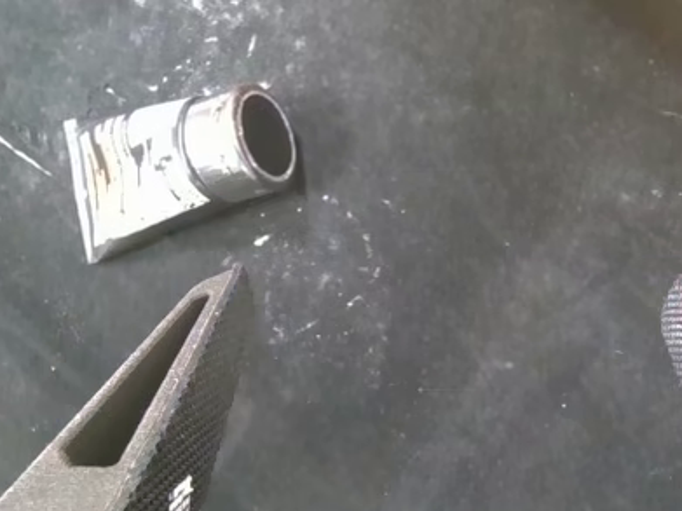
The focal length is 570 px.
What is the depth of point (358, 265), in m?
0.28
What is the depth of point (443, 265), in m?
0.27
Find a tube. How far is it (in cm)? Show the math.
Position in the image: (184, 157)
Edge pixels: (172, 102), (193, 215)
Size in the image = √((193 - 172)² + (215 - 102)²) = 115 px
Physical size ≈ 5.0 cm
Depth = focal length · physical size / size in the image = 570 · 5.0 / 115 = 24.8 cm
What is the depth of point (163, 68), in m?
0.29
